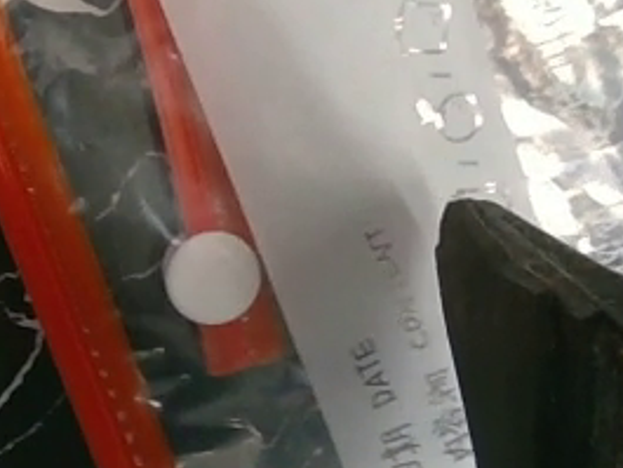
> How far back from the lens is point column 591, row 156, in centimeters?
roughly 17.8 centimeters
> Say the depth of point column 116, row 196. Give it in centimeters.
roughly 15.4 centimeters
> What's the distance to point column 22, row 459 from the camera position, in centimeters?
roughly 16.2 centimeters
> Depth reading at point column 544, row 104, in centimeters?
roughly 17.3 centimeters
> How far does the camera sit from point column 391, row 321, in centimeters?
roughly 17.3 centimeters
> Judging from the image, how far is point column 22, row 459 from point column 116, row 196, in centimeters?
roughly 4.9 centimeters
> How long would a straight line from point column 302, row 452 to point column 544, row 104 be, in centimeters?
roughly 7.8 centimeters
